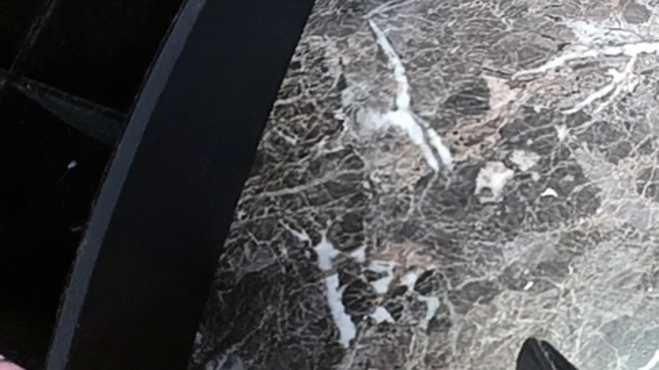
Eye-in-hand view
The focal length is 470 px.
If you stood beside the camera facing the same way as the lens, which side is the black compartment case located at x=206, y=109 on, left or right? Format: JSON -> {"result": "left"}
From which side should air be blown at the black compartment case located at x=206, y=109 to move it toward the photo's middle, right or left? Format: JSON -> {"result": "left"}
